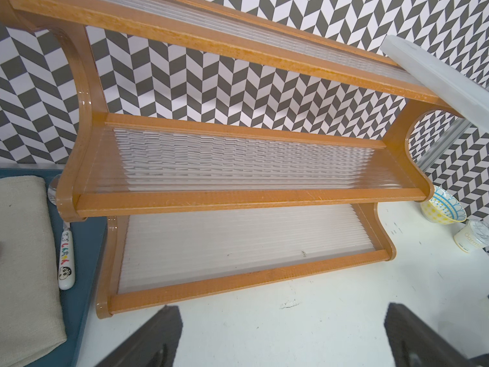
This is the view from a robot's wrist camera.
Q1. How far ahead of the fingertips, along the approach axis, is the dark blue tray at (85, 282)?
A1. About 14.0 centimeters.

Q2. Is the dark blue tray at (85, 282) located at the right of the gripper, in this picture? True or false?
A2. False.

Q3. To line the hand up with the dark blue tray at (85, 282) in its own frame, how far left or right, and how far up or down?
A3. Left by 24.9 centimeters, down by 14.5 centimeters.

